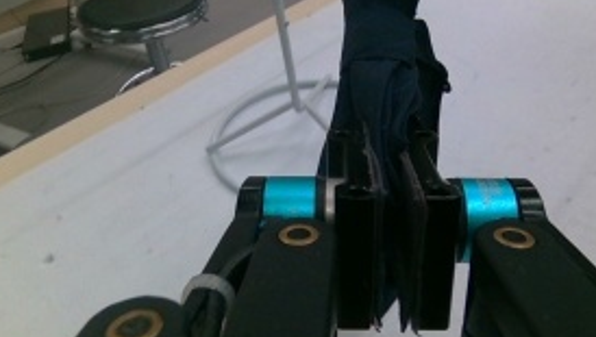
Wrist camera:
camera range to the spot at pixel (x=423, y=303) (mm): 85
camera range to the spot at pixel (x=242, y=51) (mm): 485
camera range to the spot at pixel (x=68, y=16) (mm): 2140
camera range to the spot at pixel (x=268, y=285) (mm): 62
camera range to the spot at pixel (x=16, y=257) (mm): 288
